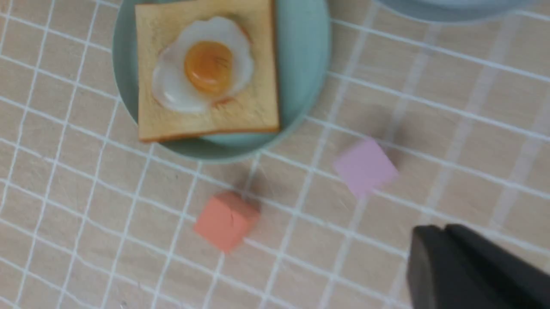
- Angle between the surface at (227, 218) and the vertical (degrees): 90
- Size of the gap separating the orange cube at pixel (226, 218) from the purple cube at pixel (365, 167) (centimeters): 7.7
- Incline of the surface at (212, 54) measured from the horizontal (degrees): 16
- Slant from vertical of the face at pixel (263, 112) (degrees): 86
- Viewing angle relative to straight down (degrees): 15
